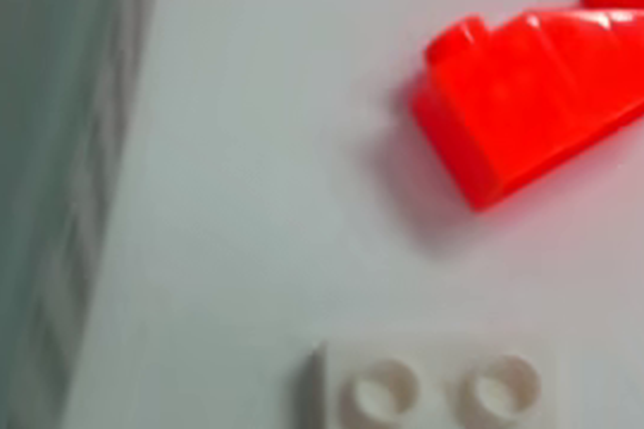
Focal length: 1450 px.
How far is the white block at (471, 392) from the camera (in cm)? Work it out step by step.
Physical size ~ 3.1 cm
Edges: (320, 395), (556, 391)
Size in the image = sqrt((556 - 320)**2 + (395 - 391)**2) = 236 px
Depth = focal length * physical size / size in the image = 1450 * 3.1 / 236 = 19.0 cm
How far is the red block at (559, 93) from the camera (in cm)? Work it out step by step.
Physical size ~ 2.0 cm
Edges: (515, 19), (589, 144)
Size in the image = sqrt((589 - 515)**2 + (144 - 19)**2) = 145 px
Depth = focal length * physical size / size in the image = 1450 * 2.0 / 145 = 20.0 cm
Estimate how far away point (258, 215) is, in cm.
20.8
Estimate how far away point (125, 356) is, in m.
0.20
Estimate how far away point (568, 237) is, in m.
0.21
